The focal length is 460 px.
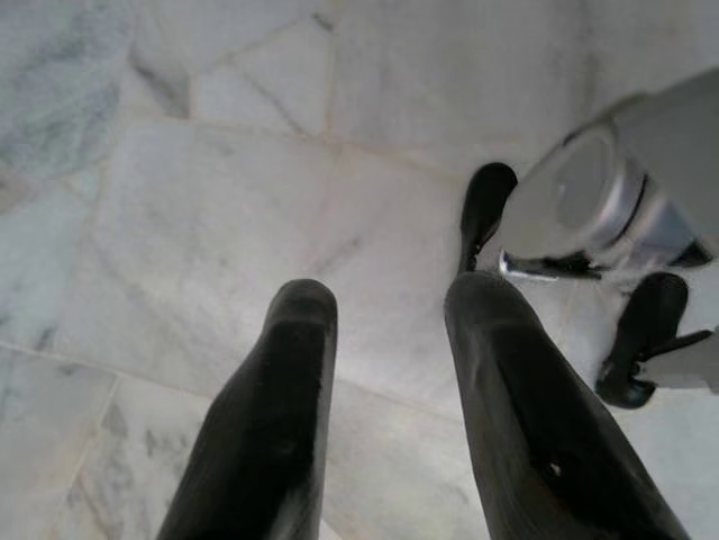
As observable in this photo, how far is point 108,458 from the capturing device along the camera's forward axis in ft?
2.279

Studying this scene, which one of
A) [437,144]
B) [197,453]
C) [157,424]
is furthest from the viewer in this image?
[157,424]

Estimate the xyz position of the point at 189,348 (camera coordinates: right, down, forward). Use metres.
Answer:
(-0.256, 0.122, 0.675)

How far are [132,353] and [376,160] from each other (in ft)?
1.511

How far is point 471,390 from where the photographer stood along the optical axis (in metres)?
0.081

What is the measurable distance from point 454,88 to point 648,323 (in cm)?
40.0

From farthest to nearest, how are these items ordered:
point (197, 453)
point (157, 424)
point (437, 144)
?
point (157, 424), point (437, 144), point (197, 453)

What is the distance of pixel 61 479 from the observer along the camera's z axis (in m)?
0.703

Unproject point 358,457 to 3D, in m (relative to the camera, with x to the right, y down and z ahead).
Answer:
(-0.005, 0.278, 0.662)

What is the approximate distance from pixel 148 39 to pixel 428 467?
723 mm

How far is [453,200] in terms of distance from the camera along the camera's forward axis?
24.60 inches

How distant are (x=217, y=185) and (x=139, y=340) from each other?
0.260 meters

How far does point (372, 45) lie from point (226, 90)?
0.211 metres

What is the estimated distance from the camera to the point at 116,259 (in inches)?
26.51

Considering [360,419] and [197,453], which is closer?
[197,453]

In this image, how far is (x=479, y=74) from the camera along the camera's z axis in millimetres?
607

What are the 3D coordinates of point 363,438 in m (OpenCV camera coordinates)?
(0.001, 0.250, 0.660)

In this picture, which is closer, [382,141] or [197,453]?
[197,453]

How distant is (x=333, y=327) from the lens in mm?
87

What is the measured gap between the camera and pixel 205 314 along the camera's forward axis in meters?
0.670

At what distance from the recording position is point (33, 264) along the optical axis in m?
0.684

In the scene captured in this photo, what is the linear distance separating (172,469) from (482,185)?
24.20 inches
